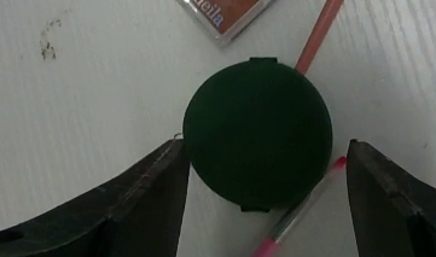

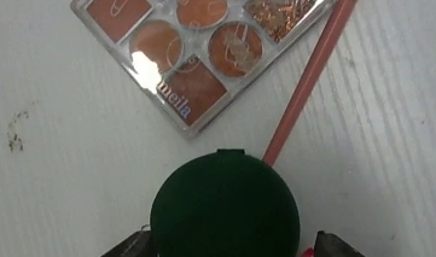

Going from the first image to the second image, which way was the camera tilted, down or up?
up

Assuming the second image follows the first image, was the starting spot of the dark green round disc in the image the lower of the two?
no

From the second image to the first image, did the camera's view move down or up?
down

